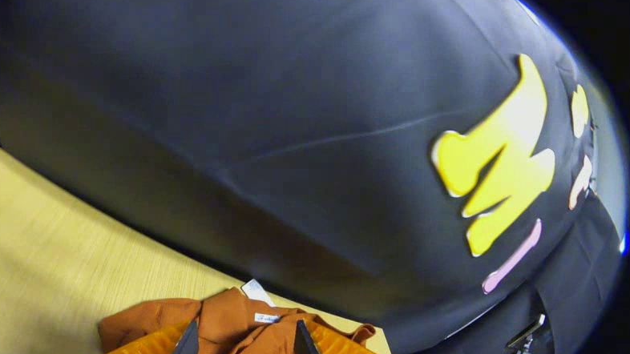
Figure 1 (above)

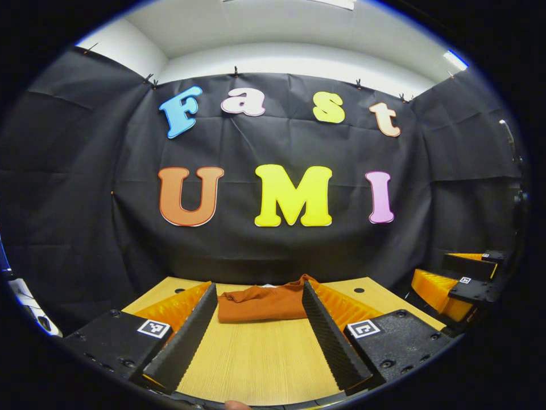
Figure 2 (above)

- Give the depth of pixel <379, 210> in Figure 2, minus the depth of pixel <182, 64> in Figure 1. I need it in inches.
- 27.1 inches.
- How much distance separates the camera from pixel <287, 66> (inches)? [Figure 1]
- Around 7.5 inches.
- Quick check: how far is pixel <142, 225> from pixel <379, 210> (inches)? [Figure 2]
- Around 49.6 inches.
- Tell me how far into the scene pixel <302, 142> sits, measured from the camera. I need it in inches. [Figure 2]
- Around 33.9 inches.
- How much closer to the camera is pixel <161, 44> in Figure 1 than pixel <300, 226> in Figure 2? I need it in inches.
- 26.8 inches.
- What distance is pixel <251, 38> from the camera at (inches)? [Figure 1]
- Around 6.7 inches.
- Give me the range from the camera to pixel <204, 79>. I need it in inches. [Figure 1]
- Around 7.2 inches.
